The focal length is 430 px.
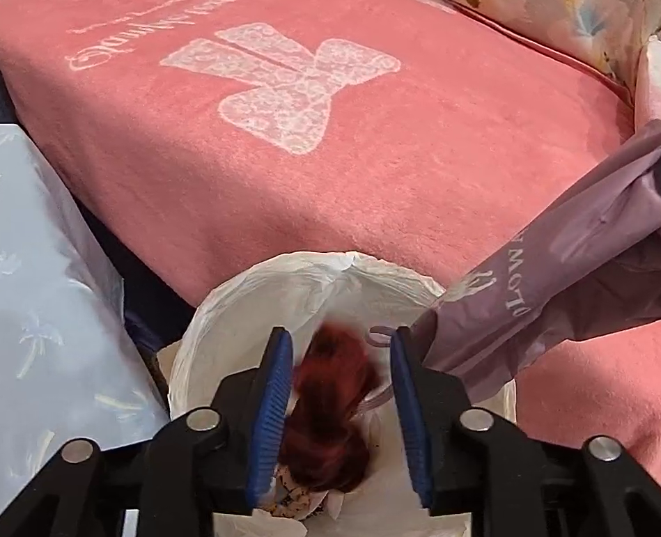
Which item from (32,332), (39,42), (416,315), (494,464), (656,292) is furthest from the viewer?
(39,42)

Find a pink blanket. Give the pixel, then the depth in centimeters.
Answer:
(334, 137), 39.6 centimeters

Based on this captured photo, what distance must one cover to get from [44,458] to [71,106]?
1.254 feet

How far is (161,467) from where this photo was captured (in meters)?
0.068

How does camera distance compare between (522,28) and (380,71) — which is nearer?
(380,71)

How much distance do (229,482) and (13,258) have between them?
0.325 metres

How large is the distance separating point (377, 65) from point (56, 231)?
42.4 cm

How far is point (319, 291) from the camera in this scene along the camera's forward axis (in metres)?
0.359

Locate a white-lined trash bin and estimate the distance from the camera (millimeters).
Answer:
(223, 310), 300 millimeters

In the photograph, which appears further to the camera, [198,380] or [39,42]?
[39,42]

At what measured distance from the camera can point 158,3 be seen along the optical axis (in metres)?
0.505

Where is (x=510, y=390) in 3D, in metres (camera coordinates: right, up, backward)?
(0.138, -0.097, -0.303)

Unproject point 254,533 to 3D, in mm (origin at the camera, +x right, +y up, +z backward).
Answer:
(-44, -153, -209)

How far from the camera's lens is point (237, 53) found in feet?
1.475

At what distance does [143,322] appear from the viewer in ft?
1.834

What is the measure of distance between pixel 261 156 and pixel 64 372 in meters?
0.238

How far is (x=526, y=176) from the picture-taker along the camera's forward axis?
1.438ft

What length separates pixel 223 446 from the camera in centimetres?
7.9

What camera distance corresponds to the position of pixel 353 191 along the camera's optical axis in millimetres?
360
